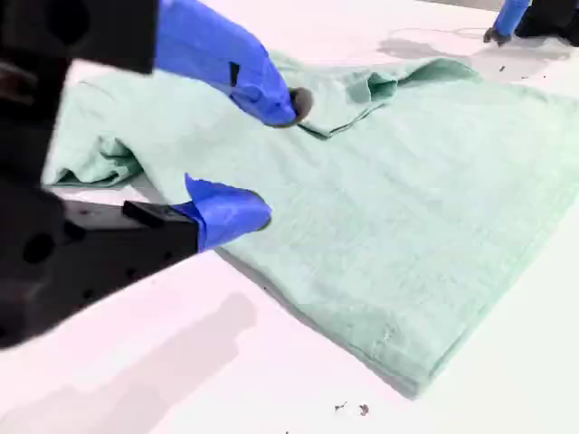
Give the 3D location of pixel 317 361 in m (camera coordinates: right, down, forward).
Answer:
(0.002, 0.056, 0.132)

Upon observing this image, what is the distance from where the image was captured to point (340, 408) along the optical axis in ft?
0.397

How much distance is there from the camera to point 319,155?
7.38 inches

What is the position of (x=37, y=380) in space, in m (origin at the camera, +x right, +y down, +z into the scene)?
(-0.085, 0.059, 0.126)

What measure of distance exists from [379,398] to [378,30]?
0.974 ft

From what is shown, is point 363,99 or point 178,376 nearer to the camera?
point 178,376

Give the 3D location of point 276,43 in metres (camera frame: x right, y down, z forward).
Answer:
(-0.026, -0.141, 0.303)

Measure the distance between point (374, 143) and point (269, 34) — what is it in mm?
182

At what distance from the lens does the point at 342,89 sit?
22.3 cm

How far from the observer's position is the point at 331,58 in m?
0.281

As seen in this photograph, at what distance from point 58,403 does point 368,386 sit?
9.4cm

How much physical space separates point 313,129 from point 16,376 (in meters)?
0.159

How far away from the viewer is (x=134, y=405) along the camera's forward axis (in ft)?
0.395

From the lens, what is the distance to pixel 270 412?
119 millimetres

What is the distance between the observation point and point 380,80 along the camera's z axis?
0.220m

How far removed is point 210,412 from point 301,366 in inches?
1.22

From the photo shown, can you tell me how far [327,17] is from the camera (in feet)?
1.118

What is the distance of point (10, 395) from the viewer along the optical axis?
12.2 centimetres

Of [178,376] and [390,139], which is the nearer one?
[178,376]
